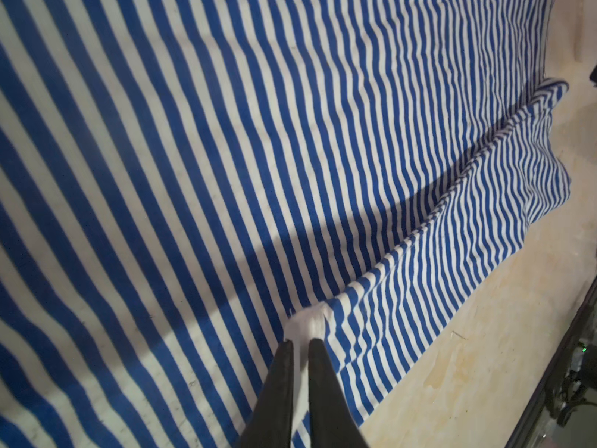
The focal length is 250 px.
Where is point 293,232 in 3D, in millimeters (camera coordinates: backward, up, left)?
(-135, -4, 2)

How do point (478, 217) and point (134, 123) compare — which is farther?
point (478, 217)

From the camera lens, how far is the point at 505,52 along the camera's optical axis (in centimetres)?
22.3

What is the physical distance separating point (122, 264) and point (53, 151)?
0.140 ft

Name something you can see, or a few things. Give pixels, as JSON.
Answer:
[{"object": "white edging", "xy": [305, 322]}]

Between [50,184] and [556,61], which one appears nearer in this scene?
[50,184]

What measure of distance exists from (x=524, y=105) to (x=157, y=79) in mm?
330

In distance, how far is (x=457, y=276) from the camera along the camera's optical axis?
216mm

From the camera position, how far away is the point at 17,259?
0.08 m

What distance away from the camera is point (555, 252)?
34.7 cm

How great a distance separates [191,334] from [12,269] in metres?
0.07

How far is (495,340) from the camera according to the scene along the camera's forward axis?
0.28 meters

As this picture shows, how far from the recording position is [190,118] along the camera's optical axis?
0.340 ft

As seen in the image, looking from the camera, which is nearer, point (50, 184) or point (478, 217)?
point (50, 184)

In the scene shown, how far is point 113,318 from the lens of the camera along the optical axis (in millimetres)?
99

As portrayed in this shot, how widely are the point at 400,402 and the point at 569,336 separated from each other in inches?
16.74

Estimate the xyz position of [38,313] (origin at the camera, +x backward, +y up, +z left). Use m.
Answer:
(-0.088, -0.029, 0.090)

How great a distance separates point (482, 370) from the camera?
0.889 ft
